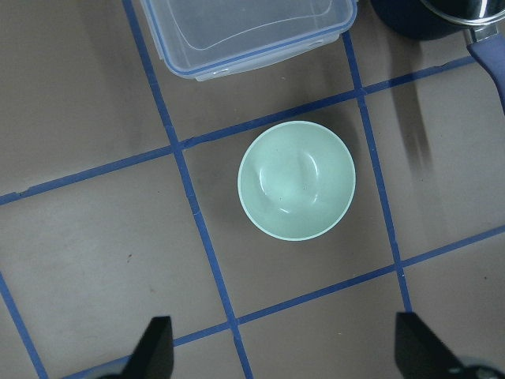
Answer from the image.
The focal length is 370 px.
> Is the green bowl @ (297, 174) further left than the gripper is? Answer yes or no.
no
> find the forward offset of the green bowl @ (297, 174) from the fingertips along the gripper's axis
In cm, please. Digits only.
30.5
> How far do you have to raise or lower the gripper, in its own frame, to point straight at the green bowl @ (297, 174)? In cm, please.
4.4 up
